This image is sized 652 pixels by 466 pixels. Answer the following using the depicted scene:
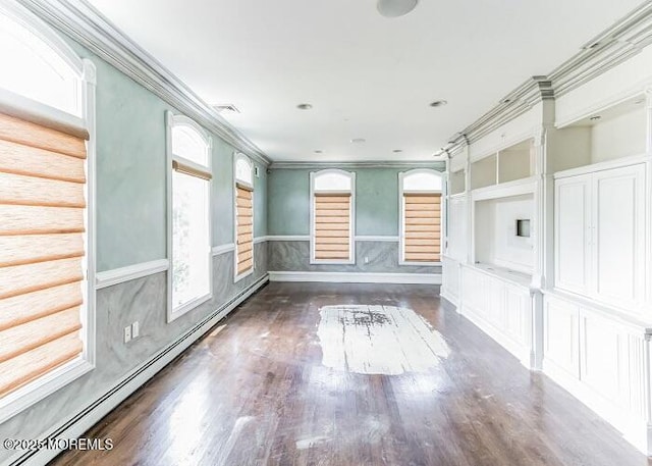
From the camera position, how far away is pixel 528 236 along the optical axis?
4117mm

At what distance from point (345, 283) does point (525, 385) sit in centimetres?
485

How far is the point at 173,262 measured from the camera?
11.8 ft

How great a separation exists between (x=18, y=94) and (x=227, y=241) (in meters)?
3.46

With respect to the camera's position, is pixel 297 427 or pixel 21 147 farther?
pixel 297 427

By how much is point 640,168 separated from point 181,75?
362 centimetres

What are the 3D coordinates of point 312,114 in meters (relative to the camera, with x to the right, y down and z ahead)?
(-0.17, -1.44, 4.36)

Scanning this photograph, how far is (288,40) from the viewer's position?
2568 mm

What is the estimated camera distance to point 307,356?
142 inches

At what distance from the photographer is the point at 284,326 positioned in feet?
15.1

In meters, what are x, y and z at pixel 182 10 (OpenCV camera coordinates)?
(-0.89, -1.39, 2.23)

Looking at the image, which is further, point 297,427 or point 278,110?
point 278,110

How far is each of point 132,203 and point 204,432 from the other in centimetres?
178

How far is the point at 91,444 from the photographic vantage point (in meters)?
2.20

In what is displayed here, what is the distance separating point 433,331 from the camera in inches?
174

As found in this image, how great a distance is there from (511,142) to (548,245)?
132 cm

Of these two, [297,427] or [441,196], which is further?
[441,196]

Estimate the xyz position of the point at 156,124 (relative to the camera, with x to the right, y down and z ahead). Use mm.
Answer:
(-1528, -973, 3211)

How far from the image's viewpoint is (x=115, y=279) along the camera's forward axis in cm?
260

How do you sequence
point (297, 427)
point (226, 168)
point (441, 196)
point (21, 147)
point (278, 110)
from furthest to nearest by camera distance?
point (441, 196) > point (226, 168) > point (278, 110) > point (297, 427) > point (21, 147)

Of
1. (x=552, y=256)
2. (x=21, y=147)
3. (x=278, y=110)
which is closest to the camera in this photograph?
(x=21, y=147)

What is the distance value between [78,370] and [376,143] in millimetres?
5031

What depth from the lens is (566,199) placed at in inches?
122
